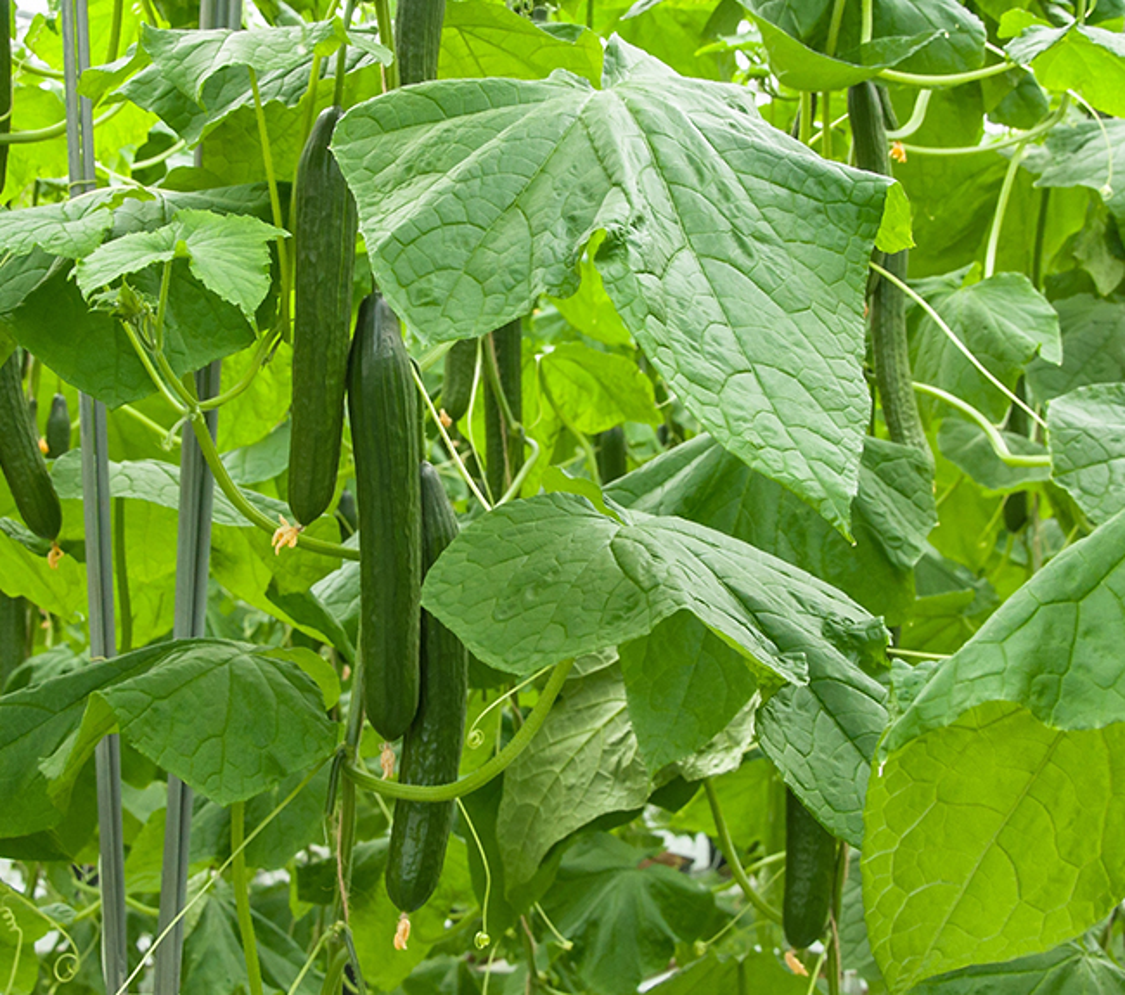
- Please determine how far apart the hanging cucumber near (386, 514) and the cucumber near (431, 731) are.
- 0.5 feet
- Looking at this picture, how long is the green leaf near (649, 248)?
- 1.1 feet
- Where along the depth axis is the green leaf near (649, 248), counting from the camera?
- 3.5 feet
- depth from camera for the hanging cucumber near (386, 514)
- 4.1 feet
